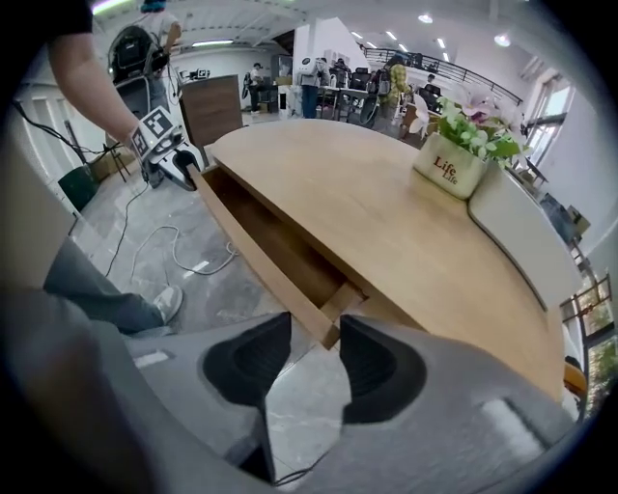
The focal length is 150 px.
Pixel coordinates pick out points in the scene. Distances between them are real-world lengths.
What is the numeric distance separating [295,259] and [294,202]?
75 mm

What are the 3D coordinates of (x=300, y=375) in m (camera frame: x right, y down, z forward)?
(-0.033, 0.419, 0.366)

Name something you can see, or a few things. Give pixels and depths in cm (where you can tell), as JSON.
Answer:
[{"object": "tabletop", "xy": [386, 203], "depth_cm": 14.3}, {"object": "cream rectangular flower pot", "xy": [452, 165]}]

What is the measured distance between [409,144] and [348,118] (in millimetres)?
1565

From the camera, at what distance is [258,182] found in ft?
0.48

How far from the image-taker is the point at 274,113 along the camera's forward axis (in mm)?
3506

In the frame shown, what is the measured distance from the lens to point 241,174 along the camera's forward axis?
0.16m

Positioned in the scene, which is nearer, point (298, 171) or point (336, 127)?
point (298, 171)

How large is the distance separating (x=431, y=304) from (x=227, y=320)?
578 mm

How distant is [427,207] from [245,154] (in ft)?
0.88

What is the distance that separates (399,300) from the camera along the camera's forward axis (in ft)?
0.27

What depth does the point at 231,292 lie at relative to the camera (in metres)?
0.51

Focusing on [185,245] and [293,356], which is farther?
[185,245]

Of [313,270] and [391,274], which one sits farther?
[313,270]

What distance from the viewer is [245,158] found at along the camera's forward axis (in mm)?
188

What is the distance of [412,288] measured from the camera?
0.09 m

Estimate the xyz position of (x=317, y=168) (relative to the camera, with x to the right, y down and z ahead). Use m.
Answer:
(0.008, -0.097, 0.177)

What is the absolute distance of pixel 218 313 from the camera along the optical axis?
0.46 m
